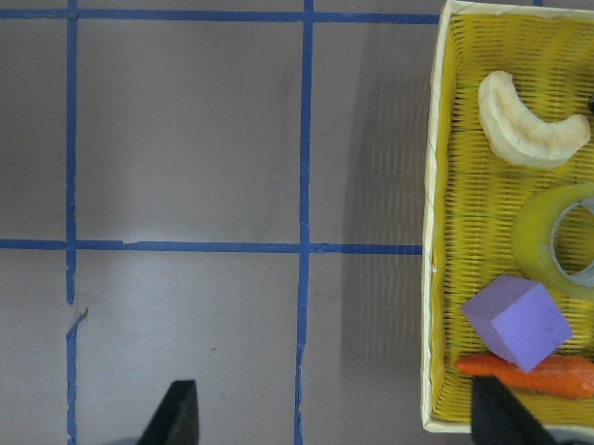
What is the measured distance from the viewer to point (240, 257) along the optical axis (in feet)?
1.545

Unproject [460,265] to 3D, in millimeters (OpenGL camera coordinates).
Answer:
(167, -44, -461)

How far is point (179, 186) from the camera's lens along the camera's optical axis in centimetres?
46.8

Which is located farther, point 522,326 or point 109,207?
point 109,207

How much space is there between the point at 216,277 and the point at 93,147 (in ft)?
0.607

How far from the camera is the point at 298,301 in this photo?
47.3cm

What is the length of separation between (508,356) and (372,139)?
0.245 m

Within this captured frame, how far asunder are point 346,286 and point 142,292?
21.4 cm

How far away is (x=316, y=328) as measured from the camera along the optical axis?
1.556 ft

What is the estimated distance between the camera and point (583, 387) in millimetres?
430

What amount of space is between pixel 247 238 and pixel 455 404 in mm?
259

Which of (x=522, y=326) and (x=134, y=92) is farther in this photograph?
(x=134, y=92)

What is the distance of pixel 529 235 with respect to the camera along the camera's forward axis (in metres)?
0.432

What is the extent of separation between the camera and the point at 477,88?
45.5 cm

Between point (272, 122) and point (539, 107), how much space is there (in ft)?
0.890

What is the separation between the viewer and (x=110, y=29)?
1.509 ft

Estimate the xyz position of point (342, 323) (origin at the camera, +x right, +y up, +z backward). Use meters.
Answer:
(0.048, -0.106, -0.474)

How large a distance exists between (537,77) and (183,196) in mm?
381

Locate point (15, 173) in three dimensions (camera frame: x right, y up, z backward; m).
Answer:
(-0.293, 0.052, -0.468)

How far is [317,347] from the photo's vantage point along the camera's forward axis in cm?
47.5

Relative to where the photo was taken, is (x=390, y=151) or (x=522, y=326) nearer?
(x=522, y=326)
